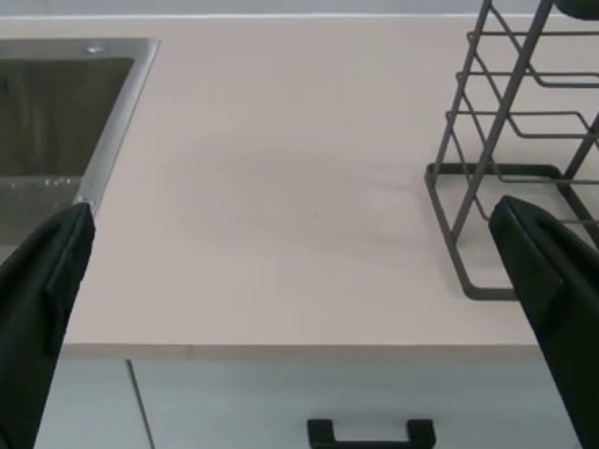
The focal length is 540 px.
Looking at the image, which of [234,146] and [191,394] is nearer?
[191,394]

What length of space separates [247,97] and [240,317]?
0.32 meters

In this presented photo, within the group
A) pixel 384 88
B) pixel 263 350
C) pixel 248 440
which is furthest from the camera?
pixel 384 88

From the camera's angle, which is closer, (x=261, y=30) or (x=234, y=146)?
(x=234, y=146)

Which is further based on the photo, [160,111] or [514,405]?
[160,111]

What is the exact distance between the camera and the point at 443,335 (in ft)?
1.18

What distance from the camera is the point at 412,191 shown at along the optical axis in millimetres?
478

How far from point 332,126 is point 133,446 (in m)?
0.36

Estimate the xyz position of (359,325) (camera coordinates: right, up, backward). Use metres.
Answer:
(0.040, -0.068, -0.360)

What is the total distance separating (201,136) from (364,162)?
163 mm

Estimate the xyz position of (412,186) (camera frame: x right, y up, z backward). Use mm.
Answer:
(98, 32, -482)

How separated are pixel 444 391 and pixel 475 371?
3.2 cm

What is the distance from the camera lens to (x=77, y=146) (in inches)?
27.60

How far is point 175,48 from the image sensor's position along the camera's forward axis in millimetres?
693

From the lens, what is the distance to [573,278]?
10.3cm

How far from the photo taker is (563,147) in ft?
1.80

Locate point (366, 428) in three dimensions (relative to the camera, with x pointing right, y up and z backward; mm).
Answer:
(55, -171, -444)

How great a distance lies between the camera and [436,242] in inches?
16.87

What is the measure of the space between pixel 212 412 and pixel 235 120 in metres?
0.30

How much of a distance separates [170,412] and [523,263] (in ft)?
1.18

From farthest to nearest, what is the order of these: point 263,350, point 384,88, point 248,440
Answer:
1. point 384,88
2. point 248,440
3. point 263,350

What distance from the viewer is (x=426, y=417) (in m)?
0.44

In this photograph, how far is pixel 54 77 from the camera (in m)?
0.66
